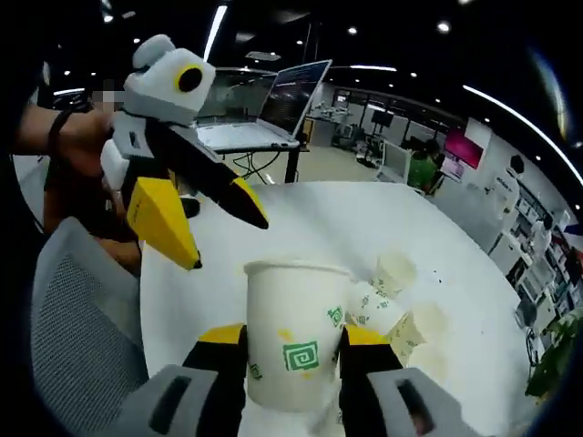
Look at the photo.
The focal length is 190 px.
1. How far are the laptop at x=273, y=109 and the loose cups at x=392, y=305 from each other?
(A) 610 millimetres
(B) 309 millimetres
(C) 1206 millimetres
(A) 610 millimetres
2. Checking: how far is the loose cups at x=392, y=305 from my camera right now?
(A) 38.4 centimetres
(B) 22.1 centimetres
(B) 22.1 centimetres
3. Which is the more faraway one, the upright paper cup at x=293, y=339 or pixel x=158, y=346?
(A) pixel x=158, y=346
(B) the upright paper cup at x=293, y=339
(A) pixel x=158, y=346
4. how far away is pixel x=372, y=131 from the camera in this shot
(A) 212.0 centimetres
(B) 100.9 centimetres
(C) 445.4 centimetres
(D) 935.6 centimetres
(C) 445.4 centimetres
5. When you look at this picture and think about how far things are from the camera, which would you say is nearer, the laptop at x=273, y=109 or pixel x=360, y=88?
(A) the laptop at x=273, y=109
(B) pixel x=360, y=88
(A) the laptop at x=273, y=109
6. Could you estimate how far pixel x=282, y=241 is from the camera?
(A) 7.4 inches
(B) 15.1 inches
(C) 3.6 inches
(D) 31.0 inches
(B) 15.1 inches
